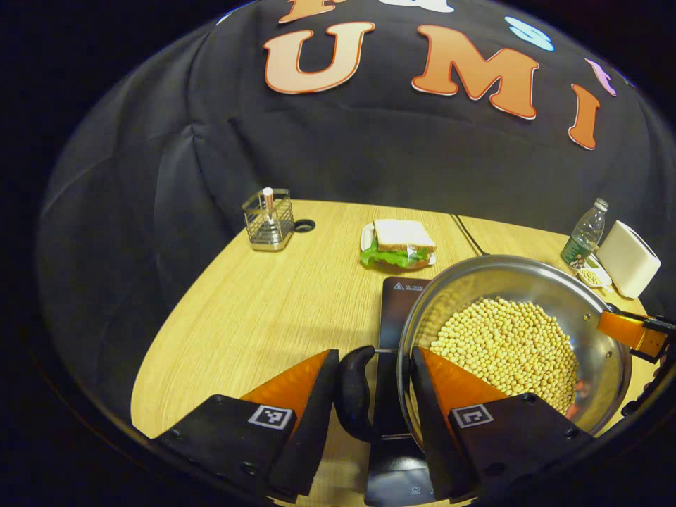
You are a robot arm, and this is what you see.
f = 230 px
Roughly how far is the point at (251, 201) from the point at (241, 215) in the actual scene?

Around 42.1 cm

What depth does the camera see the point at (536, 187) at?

Around 48.6 cm

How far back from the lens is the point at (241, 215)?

Around 78.1 cm

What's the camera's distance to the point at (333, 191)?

Around 67.5 cm

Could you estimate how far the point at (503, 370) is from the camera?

Around 15.1 cm

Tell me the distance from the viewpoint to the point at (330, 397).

Around 10.0 cm

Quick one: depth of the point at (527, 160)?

Around 44.2 cm

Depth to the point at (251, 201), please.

Around 40.8 cm

